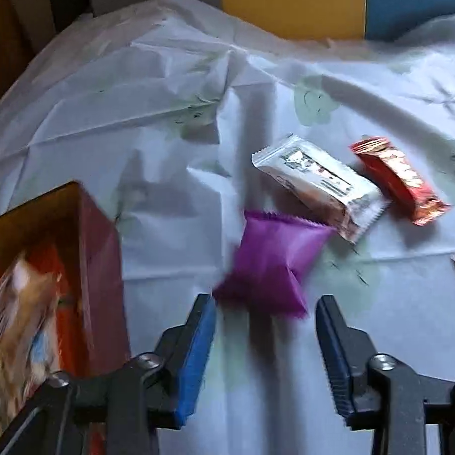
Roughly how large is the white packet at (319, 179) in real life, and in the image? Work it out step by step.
Actual size ≈ 8.8 cm
Edges: (275, 144), (373, 222)
Apparent size = √((373 − 275)² + (222 − 144)²) = 125 px
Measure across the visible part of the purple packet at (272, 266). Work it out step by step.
Actual size ≈ 5.8 cm
Edges: (257, 310), (291, 216)
Apparent size = √((291 − 257)² + (310 − 216)²) = 100 px
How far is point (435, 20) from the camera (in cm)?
59.6
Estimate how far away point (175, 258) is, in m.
0.192
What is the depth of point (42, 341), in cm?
14.6
